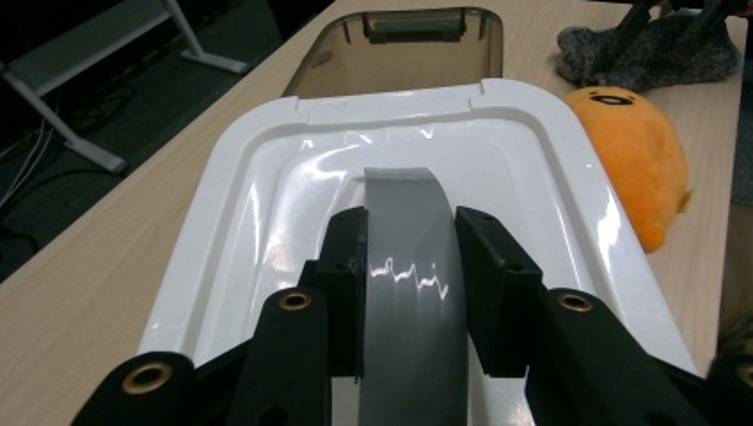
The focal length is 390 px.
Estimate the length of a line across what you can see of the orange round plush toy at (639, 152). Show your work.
Physical size ≈ 10.9 cm
Edge pixels: (604, 86), (674, 217)
Size in the image = √((674 − 604)² + (217 − 86)²) = 149 px
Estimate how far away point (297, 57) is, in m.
0.598
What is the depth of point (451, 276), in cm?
9.1
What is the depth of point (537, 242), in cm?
16.8
